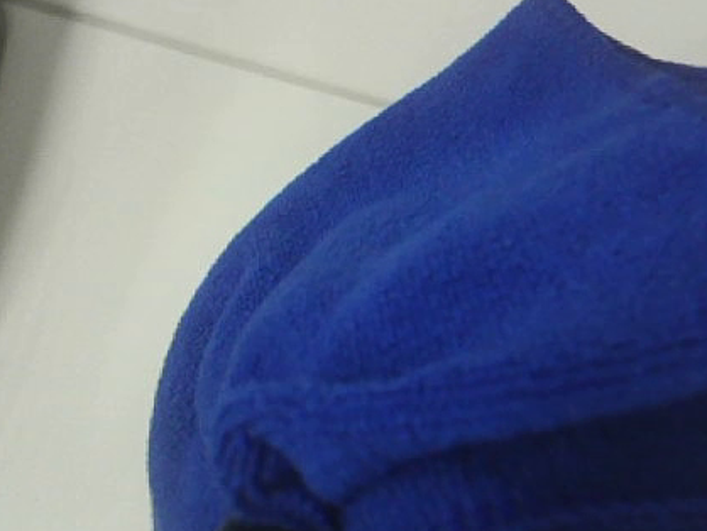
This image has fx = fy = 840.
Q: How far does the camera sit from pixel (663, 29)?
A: 0.384 metres.
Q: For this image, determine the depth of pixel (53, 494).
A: 0.401 metres.
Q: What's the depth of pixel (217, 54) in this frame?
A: 0.455 metres.
